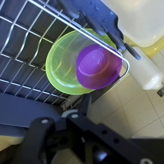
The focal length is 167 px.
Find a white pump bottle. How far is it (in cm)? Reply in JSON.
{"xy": [147, 70], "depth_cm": 47.6}
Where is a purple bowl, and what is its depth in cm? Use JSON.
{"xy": [99, 66], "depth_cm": 45.6}
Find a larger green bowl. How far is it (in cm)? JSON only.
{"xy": [60, 66], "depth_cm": 41.4}
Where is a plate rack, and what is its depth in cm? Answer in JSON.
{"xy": [2, 103], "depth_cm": 43.5}
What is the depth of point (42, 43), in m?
0.394
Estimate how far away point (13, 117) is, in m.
0.429
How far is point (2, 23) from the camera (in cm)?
33.4
